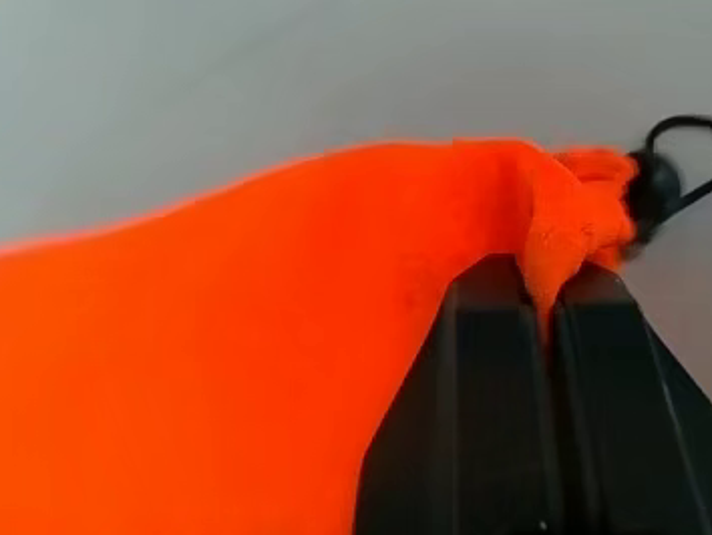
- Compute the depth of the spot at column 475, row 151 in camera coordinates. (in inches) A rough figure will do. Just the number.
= 4
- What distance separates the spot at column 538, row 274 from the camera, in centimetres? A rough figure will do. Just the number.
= 8
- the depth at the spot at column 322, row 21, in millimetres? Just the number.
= 240
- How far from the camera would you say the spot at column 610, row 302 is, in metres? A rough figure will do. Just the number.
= 0.07
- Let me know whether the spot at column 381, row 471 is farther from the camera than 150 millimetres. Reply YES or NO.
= NO
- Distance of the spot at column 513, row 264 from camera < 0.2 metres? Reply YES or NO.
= YES
